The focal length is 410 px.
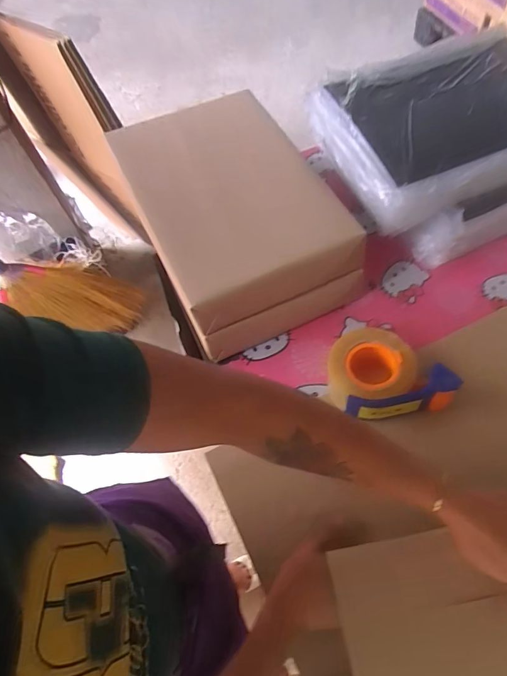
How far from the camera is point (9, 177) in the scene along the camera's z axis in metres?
1.479

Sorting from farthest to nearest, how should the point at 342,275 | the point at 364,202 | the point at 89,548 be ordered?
the point at 364,202 → the point at 342,275 → the point at 89,548

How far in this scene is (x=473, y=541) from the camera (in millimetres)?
332

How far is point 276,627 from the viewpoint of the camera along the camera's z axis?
39.0 centimetres

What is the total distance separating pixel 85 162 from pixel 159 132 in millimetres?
954

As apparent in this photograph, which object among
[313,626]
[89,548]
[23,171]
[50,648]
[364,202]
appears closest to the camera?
[50,648]

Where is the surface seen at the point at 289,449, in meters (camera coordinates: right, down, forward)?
(0.033, 0.101, 0.348)

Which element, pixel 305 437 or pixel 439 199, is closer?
pixel 305 437

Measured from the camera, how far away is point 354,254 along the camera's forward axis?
1.928 feet

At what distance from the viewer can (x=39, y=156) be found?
1910 mm

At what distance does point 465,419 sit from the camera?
0.546m

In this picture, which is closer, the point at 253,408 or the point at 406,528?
the point at 253,408

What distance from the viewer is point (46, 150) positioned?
1831 mm

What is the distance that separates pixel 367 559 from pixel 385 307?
39.5cm

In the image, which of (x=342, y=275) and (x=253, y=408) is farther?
(x=342, y=275)

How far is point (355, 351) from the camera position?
0.567 meters

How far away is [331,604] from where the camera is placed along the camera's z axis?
410 millimetres

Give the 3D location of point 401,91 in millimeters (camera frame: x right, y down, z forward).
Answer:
(261, -415, 738)

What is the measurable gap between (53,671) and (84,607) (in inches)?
1.33

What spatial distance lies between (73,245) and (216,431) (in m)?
1.452

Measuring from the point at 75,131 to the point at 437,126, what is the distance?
116.9 centimetres

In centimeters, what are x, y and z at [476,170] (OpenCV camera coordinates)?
(34.3, -25.0, 62.2)

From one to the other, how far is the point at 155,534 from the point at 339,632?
0.244m
